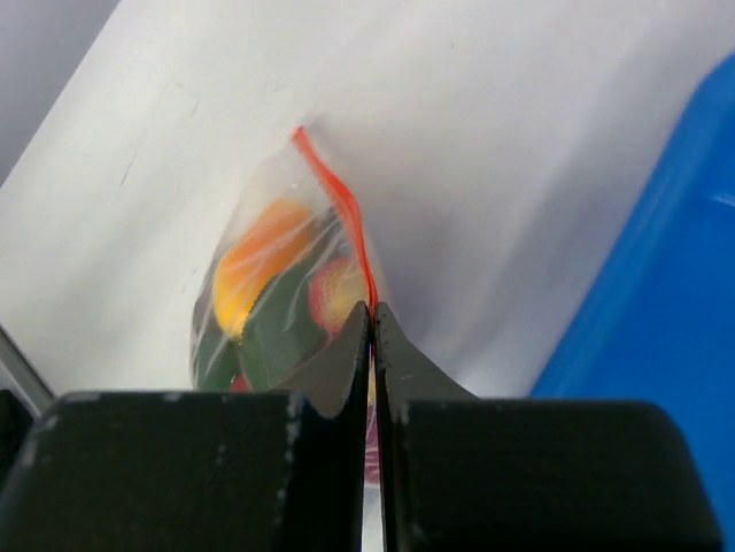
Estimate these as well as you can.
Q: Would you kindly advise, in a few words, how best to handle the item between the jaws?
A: Grip its top edge gently.
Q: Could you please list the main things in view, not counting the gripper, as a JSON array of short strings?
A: ["clear bag with a red-orange strip, holding colorful items", "blue object with a raised edge", "white surface"]
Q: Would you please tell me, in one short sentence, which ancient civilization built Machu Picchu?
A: Machu Picchu was built by the Inca.
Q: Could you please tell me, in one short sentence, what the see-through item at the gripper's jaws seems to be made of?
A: It seems to be made of thin, clear plastic.
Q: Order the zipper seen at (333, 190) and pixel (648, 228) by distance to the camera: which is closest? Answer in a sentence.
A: Pixel (648, 228) is nearer.
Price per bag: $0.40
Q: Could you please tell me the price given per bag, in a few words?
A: $0.40 per bag
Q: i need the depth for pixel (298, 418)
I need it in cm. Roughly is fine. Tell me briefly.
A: 4cm, roughly.
